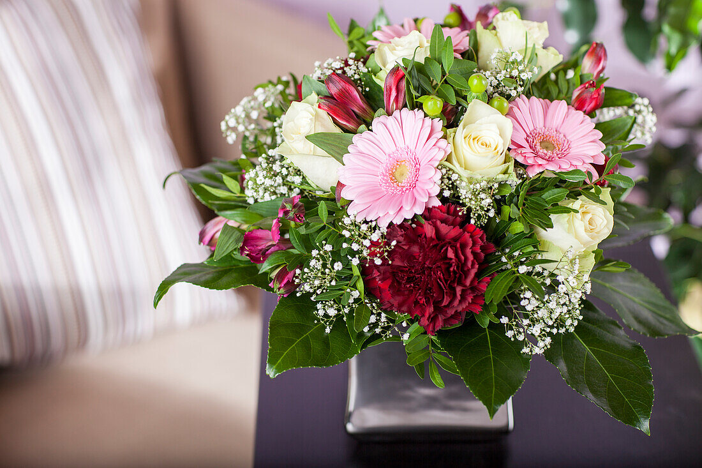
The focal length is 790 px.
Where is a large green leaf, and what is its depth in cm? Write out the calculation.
Pixel: (605, 367)
Edge pixels: (575, 329), (649, 433)
Size in the image = √((649 - 575)² + (433 - 329)²) = 128 px
True size ≈ 9.1 cm
Distance = focal length × true size / size in the image = 790 × 9.1 / 128 = 56.2 cm
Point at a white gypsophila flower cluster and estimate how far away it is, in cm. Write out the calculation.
Pixel: (549, 306)
Edge pixels: (522, 351), (578, 261)
Size in the image = √((578 - 522)² + (351 - 261)²) = 106 px
True size ≈ 7.4 cm
Distance = focal length × true size / size in the image = 790 × 7.4 / 106 = 55.2 cm
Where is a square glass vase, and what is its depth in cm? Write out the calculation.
Pixel: (413, 403)
Edge pixels: (349, 385), (512, 428)
Size in the image = √((512 - 349)² + (428 - 385)²) = 169 px
True size ≈ 14.2 cm
Distance = focal length × true size / size in the image = 790 × 14.2 / 169 = 66.4 cm
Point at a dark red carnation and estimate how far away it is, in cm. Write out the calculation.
Pixel: (433, 269)
Edge pixels: (387, 308), (476, 227)
Size in the image = √((476 - 387)² + (308 - 227)²) = 120 px
True size ≈ 7.9 cm
Distance = focal length × true size / size in the image = 790 × 7.9 / 120 = 52.0 cm
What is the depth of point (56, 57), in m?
0.91
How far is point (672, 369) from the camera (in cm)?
77.9
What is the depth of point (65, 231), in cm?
90.9
